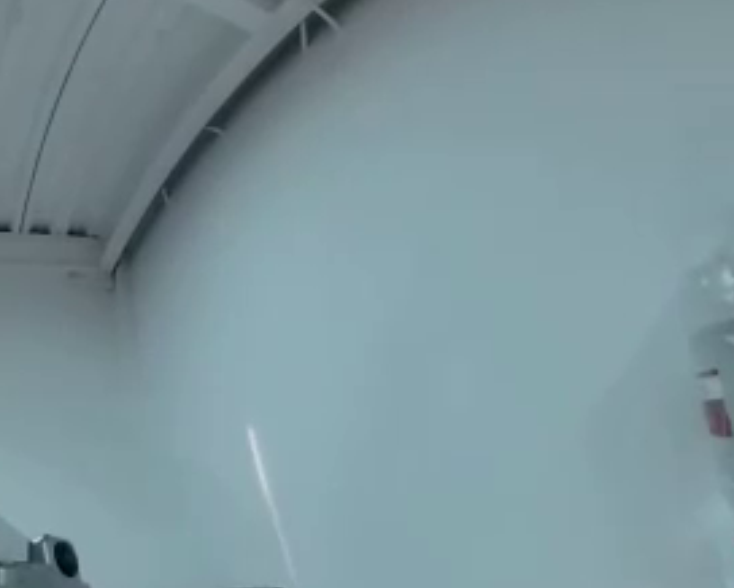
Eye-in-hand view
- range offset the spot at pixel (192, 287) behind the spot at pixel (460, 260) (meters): 1.04
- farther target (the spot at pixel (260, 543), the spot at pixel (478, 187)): spot at pixel (260, 543)
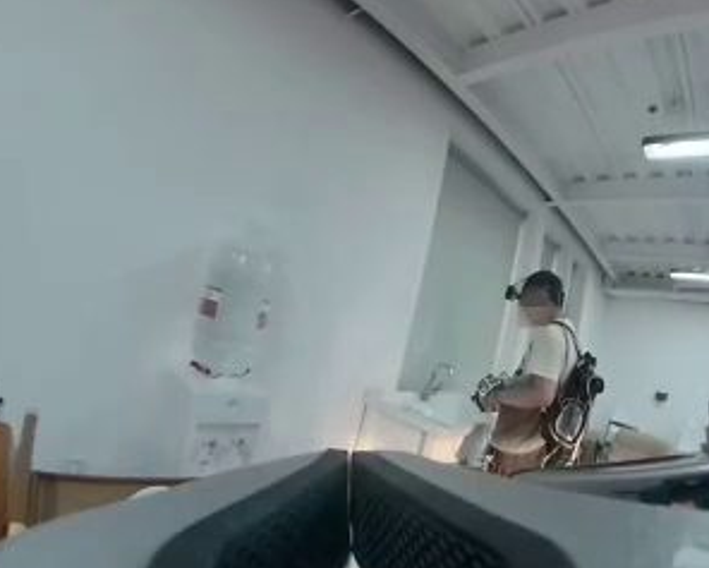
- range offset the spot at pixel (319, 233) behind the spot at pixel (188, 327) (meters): 0.37
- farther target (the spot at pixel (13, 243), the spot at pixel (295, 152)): spot at pixel (295, 152)
